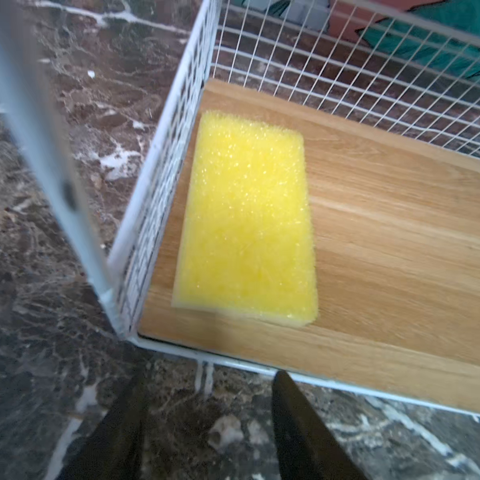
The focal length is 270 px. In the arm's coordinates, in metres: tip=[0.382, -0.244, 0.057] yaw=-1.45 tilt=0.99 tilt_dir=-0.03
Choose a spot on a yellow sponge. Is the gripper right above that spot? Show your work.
Yellow sponge: at (246, 216)
Going straight down, the gripper lands at: (189, 387)
Gap right in the picture ≈ 0.023 m
Gap up in the picture ≈ 0.075 m
Picture right, in the arm's axes = (cos(yaw), sin(yaw)) = (cos(-1.45), sin(-1.45)) = (0.121, -0.993)
Picture up, in the arm's axes = (-sin(yaw), cos(yaw)) = (0.993, 0.121)
Move = gap right × picture right + gap up × picture up = 0.023 × (0.121, -0.993) + 0.075 × (0.993, 0.121) = (0.077, -0.014) m
Target = tip + move = (0.382, -0.244) + (0.077, -0.014) = (0.459, -0.258) m
Length of the move = √(0.077² + (-0.014)²) = 0.078 m
Lined up (within 0.02 m)? 0.078 ≥ 0.02, so no
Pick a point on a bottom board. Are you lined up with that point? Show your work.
Bottom board: at (413, 249)
Going straight down, the gripper lands at: (189, 387)
Gap right in the picture ≈ 0.146 m
Gap up in the picture ≈ 0.075 m
Picture right, in the arm's axes = (cos(yaw), sin(yaw)) = (cos(-1.45), sin(-1.45)) = (0.121, -0.993)
Picture up, in the arm's axes = (-sin(yaw), cos(yaw)) = (0.993, 0.121)
Move = gap right × picture right + gap up × picture up = 0.146 × (0.121, -0.993) + 0.075 × (0.993, 0.121) = (0.092, -0.136) m
Target = tip + move = (0.382, -0.244) + (0.092, -0.136) = (0.474, -0.380) m
Length of the move = √(0.092² + (-0.136)²) = 0.164 m
Lined up (within 0.02 m)? 0.164 ≥ 0.02, so no
